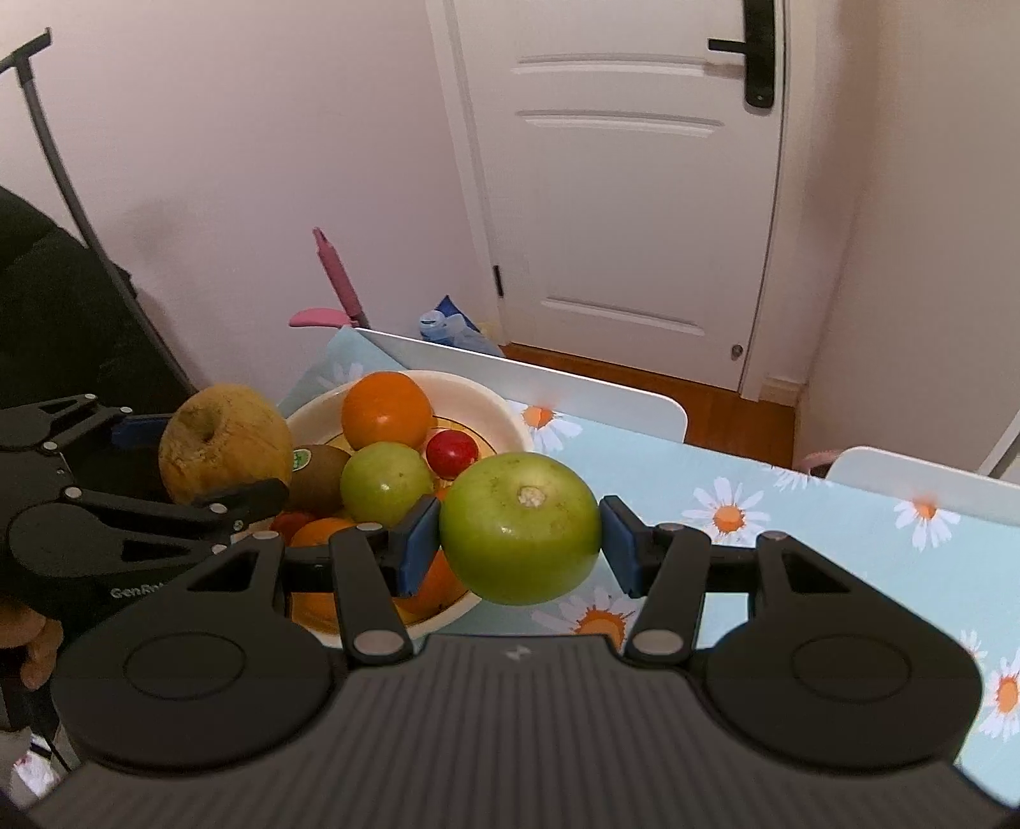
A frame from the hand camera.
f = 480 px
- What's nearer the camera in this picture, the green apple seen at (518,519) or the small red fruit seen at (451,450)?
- the green apple
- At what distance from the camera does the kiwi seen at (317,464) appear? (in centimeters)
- 27.6 cm
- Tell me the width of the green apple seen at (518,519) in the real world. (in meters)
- 0.044 m
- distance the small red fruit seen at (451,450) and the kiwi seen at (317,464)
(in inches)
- 3.4 in
